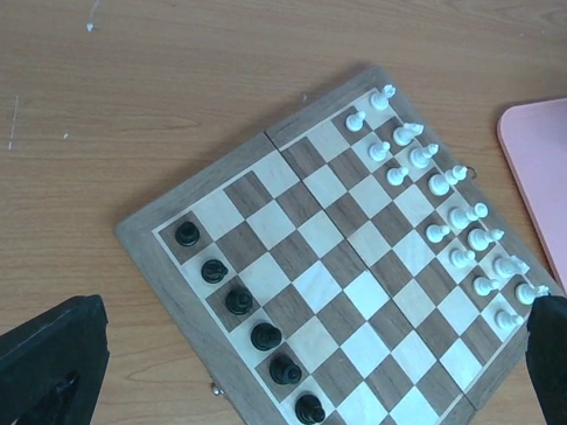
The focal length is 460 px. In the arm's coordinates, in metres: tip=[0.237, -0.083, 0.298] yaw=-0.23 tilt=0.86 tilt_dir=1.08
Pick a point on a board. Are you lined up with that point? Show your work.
Board: pixel (403, 353)
Spot straight below the gripper: (214, 338)
Gap right in the image ~ 0.148 m
Gap up in the image ~ -0.010 m
Image right, in the arm's axes = (cos(yaw), sin(yaw)) = (cos(-0.23), sin(-0.23)) = (0.974, -0.228)
Image up, in the arm's axes = (-sin(yaw), cos(yaw)) = (0.228, 0.974)
Move = gap right * image right + gap up * image up = 0.148 * (0.974, -0.228) + (-0.010) * (0.228, 0.974) = (0.142, -0.043) m
Goal = tip + move = (0.237, -0.083) + (0.142, -0.043) = (0.379, -0.126) m
Length of the move = sqrt(0.142**2 + (-0.043)**2) = 0.148 m
Lined up (within 0.02 m)? 0.148 >= 0.02, so no
